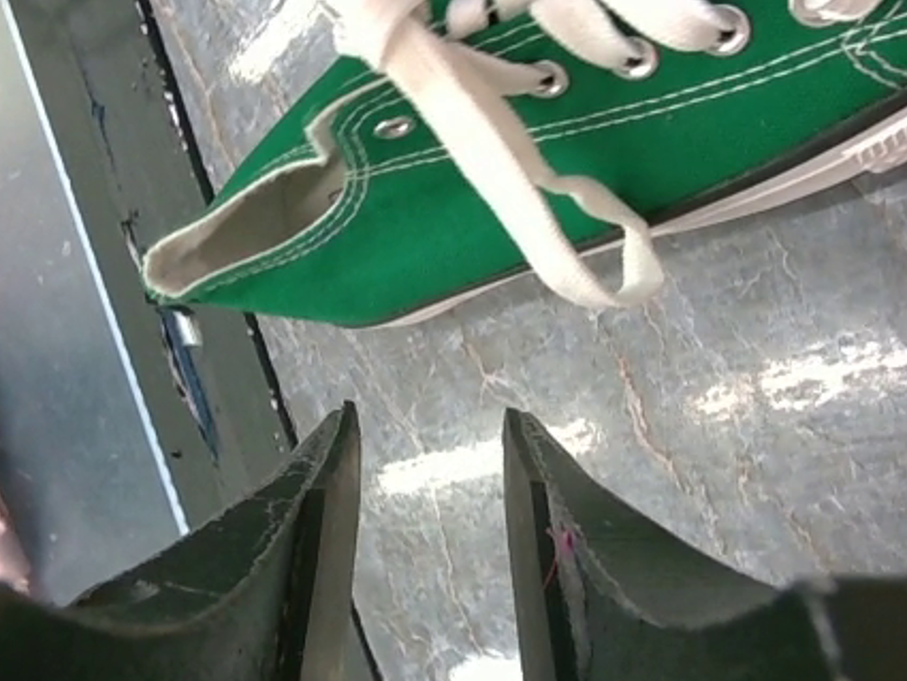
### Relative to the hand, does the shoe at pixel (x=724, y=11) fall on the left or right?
right

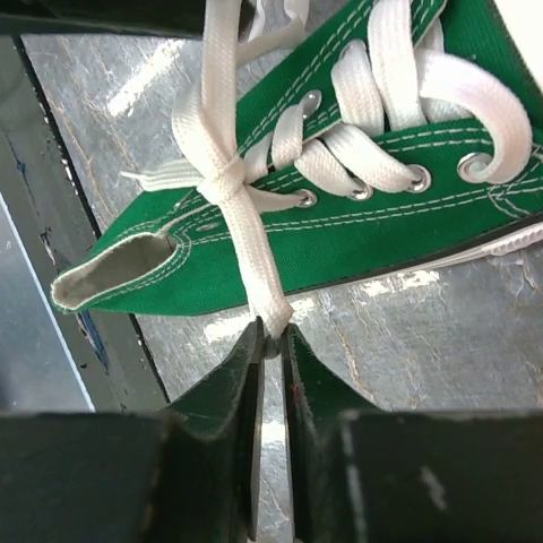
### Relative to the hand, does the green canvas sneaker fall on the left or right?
right

